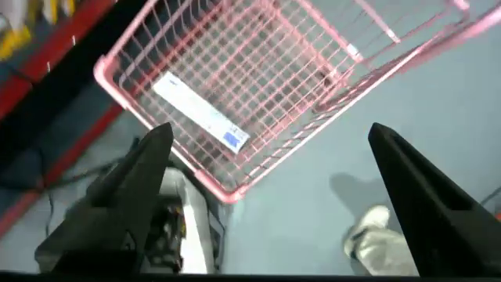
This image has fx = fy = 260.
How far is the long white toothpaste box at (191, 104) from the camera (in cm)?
48.6
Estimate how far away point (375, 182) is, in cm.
116.2
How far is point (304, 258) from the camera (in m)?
1.168
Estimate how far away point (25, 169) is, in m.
1.035
